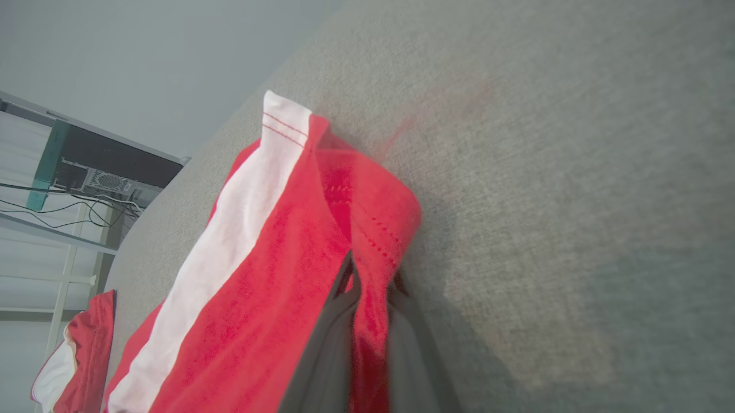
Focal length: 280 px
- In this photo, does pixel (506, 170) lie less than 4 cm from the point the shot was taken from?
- no
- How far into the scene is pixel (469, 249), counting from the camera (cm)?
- ~8.0 cm
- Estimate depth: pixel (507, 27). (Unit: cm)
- ~9.1 cm
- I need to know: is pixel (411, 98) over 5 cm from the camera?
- yes
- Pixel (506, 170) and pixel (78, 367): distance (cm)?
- ~46.1 cm
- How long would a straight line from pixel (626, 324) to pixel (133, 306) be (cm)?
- ~36.6 cm
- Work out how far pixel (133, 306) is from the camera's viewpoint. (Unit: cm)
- ~27.6 cm
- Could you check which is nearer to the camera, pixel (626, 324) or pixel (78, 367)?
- pixel (626, 324)
